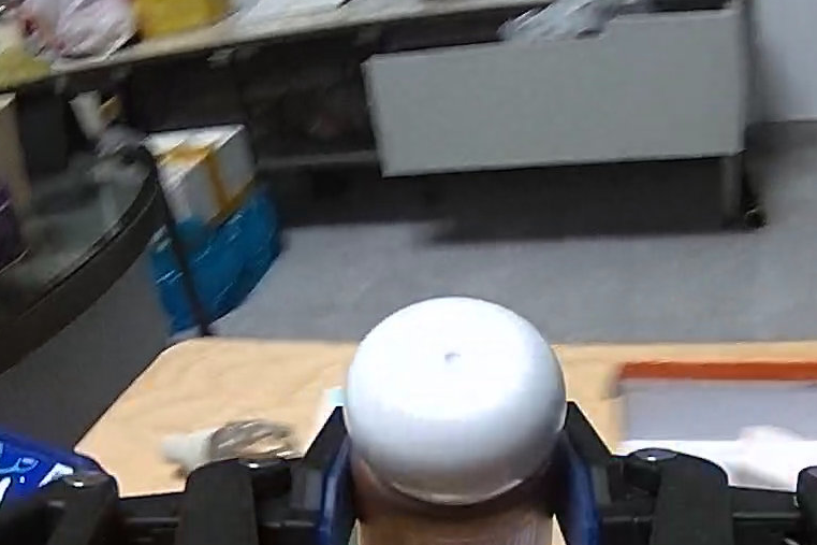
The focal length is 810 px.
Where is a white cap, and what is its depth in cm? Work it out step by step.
Pixel: (453, 391)
Opposite edges: (345, 400), (564, 400)
Size in the image = 564 − 345 = 219 px
Physical size ≈ 2.9 cm
Depth = focal length × physical size ÷ size in the image = 810 × 2.9 ÷ 219 = 10.7 cm
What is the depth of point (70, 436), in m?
0.634
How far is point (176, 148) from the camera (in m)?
1.428
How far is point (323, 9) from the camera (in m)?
1.560
